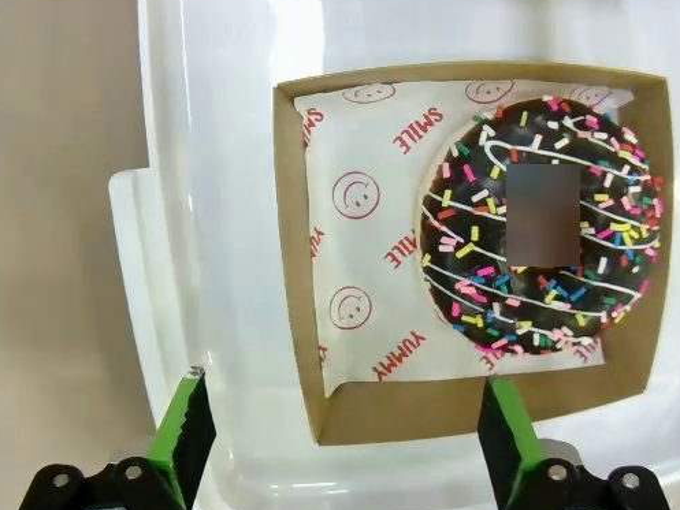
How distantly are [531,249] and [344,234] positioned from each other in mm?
70

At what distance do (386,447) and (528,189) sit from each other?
0.434 ft

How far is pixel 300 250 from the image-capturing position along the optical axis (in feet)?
0.60

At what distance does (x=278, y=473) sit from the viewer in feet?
0.70

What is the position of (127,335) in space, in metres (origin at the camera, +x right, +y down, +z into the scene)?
(-0.095, 0.036, 0.207)

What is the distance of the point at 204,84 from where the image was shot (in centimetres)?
17.0

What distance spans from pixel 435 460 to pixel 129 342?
152 mm

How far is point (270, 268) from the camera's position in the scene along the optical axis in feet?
0.63

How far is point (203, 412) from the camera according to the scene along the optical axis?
131 mm

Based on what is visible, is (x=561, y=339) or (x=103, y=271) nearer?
(x=561, y=339)

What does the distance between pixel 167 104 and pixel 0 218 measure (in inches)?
4.08

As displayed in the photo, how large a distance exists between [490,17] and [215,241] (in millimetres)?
137

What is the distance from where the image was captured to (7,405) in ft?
0.71

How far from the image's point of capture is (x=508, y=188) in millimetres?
148

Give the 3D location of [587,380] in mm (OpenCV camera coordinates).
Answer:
(107, 54, 191)

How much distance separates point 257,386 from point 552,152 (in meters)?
0.15

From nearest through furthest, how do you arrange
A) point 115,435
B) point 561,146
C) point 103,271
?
point 561,146 → point 103,271 → point 115,435

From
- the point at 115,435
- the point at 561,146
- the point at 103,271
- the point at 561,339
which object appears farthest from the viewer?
the point at 115,435

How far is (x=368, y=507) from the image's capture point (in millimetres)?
216

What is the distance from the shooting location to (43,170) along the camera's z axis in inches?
7.31

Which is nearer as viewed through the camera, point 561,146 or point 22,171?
point 561,146

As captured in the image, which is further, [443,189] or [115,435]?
[115,435]

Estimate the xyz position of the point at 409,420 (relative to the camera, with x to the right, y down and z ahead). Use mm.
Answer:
(28, 66, 190)
